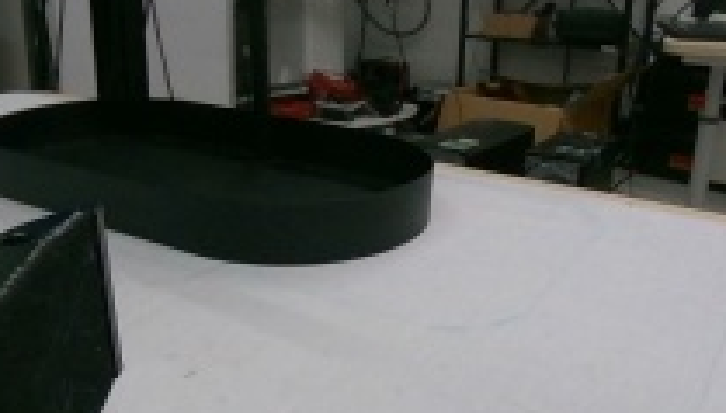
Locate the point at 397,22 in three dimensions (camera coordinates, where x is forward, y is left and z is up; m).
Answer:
(3.563, -0.165, 0.867)

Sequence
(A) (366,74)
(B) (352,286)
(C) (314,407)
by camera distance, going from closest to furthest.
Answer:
(C) (314,407), (B) (352,286), (A) (366,74)

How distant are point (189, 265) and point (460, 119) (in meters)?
2.579

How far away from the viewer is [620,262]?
355mm

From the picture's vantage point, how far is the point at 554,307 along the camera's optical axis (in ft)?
1.009

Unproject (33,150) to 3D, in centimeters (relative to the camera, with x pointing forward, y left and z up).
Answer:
(51.1, 22.3, 3.8)

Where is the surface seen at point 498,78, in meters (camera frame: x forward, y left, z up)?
(3.424, -0.614, 0.582)

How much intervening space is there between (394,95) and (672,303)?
124.78 inches

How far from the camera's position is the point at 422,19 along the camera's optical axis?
3.503 meters

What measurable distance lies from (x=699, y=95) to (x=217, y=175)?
2.594 metres

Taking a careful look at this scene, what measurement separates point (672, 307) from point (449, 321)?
9.5 centimetres

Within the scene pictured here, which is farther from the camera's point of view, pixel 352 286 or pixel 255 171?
pixel 255 171

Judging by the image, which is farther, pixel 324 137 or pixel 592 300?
pixel 324 137

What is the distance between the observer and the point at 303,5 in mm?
3208

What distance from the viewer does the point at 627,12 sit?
2.817 meters

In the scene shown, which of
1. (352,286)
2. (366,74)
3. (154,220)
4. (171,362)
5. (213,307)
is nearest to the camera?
(171,362)

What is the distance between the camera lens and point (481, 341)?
0.914ft

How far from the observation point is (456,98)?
9.393 feet

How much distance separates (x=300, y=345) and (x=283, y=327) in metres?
0.014

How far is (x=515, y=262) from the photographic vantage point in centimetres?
35.2

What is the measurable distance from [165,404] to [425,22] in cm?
341.3

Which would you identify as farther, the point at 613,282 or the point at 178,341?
the point at 613,282

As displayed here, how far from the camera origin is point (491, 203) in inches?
17.12
